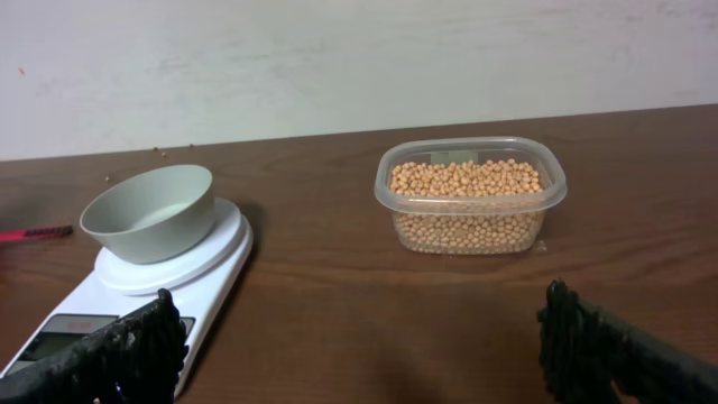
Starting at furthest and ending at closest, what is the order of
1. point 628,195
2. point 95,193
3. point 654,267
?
point 95,193
point 628,195
point 654,267

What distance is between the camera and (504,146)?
1.194 ft

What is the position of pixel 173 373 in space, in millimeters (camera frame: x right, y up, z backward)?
(-46, -44, -92)

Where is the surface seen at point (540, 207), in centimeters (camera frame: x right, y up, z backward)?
(14.2, -0.5, -27.9)

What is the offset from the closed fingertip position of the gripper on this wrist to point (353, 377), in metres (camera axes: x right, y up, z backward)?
(-0.001, -0.090, -0.161)

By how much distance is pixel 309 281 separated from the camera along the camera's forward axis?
0.341 meters

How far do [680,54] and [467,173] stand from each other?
0.415m

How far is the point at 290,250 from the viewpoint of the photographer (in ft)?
1.259

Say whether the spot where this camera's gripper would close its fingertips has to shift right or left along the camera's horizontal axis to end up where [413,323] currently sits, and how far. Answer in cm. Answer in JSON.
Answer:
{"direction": "right", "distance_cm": 4.6}

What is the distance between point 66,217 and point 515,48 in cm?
69.9

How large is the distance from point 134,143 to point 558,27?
734 mm

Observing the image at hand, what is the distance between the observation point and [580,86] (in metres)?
0.542

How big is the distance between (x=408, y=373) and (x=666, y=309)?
0.192 meters

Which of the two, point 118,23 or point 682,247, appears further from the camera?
point 118,23

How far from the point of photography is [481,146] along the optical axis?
0.370 meters

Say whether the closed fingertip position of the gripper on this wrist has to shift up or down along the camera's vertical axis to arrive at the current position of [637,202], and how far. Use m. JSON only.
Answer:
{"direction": "up", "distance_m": 0.032}

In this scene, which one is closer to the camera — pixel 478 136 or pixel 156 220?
pixel 156 220

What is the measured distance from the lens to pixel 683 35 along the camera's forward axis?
0.493m

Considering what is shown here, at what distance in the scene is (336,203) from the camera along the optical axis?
445 millimetres

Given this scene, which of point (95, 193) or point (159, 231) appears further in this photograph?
point (95, 193)

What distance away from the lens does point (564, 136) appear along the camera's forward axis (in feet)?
1.624

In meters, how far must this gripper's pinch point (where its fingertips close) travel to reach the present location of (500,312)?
0.223

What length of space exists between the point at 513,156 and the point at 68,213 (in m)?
0.614

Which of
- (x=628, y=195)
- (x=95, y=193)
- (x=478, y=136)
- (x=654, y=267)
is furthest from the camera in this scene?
(x=95, y=193)

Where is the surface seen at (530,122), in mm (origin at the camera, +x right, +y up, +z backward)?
(263, 116, -545)

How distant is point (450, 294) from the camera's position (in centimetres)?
30.3

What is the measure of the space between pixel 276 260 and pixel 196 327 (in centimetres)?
10.4
